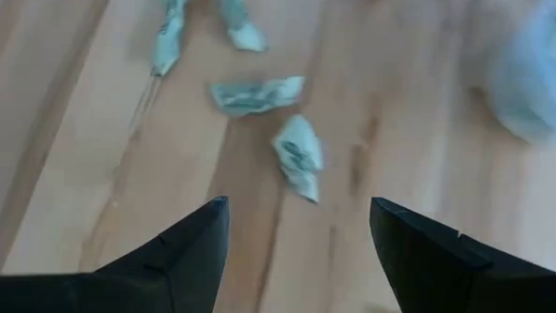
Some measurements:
### Give me the range from the camera to point (x=323, y=72). Use centimeters.
About 18.8 cm

### Tell me how far into the scene point (x=250, y=116) sits, measured from the camera. Use centimeters.
About 17.8 cm

### Range to point (x=242, y=188)? Use centimeters.
About 17.0 cm

### Estimate the extra distance from the camera to point (x=122, y=9) compared with point (x=216, y=217). Use centimeters.
About 9.4 cm

### Looking at this photo, what's the depth of point (x=33, y=86)? Use centimeters.
About 16.9 cm

### What's the camera's distance to point (x=492, y=100)? Use centimeters.
About 19.1 cm

